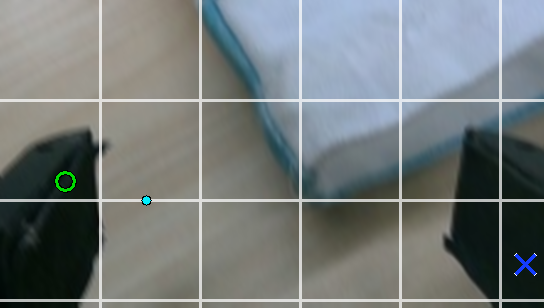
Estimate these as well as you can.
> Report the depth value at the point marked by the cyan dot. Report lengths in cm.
13.4 cm
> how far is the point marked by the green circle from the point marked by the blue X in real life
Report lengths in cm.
7.0 cm
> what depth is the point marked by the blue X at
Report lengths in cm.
8.1 cm
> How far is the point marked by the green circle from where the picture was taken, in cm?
8.1 cm
